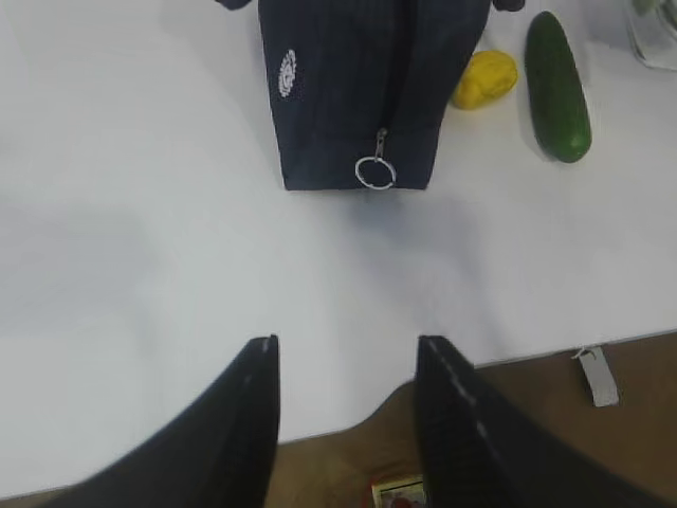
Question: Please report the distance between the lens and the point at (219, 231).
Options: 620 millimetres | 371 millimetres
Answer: 371 millimetres

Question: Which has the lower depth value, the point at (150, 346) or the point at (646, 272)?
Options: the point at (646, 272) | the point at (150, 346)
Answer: the point at (150, 346)

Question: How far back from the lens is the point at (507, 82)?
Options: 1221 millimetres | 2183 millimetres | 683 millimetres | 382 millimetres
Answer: 382 millimetres

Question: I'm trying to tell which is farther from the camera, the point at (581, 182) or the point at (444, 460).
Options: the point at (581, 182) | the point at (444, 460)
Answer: the point at (581, 182)

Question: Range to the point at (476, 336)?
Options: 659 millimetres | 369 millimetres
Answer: 369 millimetres

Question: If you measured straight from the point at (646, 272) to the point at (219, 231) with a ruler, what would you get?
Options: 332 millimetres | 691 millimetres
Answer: 332 millimetres

